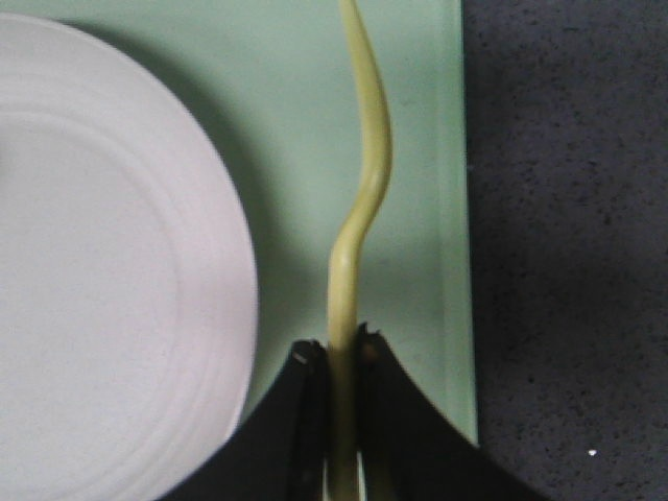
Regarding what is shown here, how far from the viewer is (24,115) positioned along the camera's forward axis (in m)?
0.211

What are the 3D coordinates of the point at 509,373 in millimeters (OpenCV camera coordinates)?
(71, 53, 205)

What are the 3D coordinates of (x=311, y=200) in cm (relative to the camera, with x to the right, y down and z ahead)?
(-0.8, -1.5, 21.1)

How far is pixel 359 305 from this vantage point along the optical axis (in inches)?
8.19

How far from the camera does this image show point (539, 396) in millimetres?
204

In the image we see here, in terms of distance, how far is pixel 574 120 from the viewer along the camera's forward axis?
0.686 feet

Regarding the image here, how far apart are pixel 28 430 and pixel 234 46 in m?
0.178

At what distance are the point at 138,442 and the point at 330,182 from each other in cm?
13.0

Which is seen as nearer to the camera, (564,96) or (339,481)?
(339,481)

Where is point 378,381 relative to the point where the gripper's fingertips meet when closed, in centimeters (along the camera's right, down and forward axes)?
(0.6, -0.6, -2.5)

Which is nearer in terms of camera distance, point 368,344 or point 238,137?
point 368,344

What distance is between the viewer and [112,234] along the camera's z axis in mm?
212

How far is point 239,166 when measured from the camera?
213 millimetres

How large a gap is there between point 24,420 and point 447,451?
20.3cm

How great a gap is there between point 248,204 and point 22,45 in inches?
4.03

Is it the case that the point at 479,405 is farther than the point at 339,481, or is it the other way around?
the point at 479,405

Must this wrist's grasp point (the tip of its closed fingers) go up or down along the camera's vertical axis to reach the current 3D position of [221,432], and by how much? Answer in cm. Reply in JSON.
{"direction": "down", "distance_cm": 3.8}

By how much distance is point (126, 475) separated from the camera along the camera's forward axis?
0.207 m

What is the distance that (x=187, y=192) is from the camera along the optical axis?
20.6 centimetres

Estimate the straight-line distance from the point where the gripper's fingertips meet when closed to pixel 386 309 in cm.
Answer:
9.3

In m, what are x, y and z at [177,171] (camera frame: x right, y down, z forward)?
(-0.061, -0.026, 0.204)

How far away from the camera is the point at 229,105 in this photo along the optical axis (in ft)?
0.702

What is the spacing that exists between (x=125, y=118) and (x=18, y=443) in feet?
0.454

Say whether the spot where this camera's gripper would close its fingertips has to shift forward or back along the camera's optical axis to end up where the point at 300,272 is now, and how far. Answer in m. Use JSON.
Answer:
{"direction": "forward", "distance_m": 0.093}

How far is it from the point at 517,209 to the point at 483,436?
0.300ft
